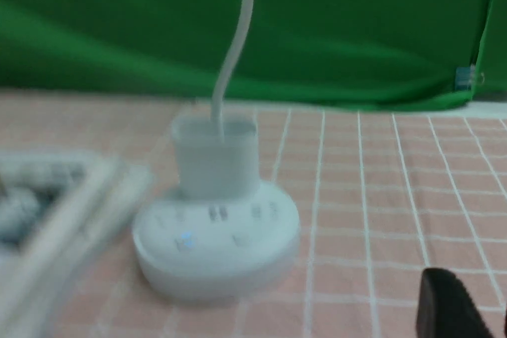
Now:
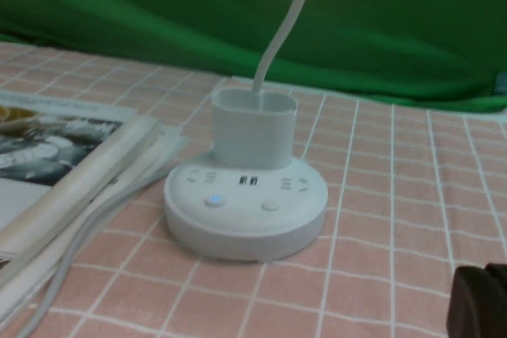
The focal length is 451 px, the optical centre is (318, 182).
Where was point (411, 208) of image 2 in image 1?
[384, 219]
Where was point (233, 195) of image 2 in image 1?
[204, 232]
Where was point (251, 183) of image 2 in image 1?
[221, 215]
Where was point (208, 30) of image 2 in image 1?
[164, 57]
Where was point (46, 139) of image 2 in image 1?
[6, 199]
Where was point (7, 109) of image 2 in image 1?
out of view
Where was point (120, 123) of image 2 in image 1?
[82, 171]
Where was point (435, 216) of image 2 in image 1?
[409, 223]
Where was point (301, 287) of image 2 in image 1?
[282, 319]
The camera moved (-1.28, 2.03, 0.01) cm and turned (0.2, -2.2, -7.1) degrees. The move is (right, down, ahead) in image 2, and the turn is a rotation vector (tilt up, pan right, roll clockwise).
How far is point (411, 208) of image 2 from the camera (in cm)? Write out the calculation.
Match in image 1: (384, 219)
Lens distortion: small
With the camera's turn undone = (384, 219) rotated by (-0.2, 2.2, 7.1) degrees = (397, 230)
Disparity in y = 230 − 208 = 22 px
Pixels from centre = 230 − 182 = 48 px
Depth = (focal length × move down − pixels from centre × move ahead) / disparity = (451 × 2.03 − 48 × 0.01) / 22 = (915.53 − 0.48) / 22 = 915.05 / 22 = 41.6 cm
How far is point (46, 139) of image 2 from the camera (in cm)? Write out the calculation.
Match in image 1: (6, 199)
Lens distortion: small
With the camera's turn undone = (6, 199) rotated by (-0.2, 2.2, 7.1) degrees = (31, 163)
Disparity in y = 163 − 139 = 24 px
Pixels from centre = 163 − 182 = -19 px
Depth = (focal length × move down − pixels from centre × move ahead) / disparity = (451 × 2.03 − (-19) × 0.01) / 24 = (915.53 − (-0.19)) / 24 = 915.72 / 24 = 38.2 cm
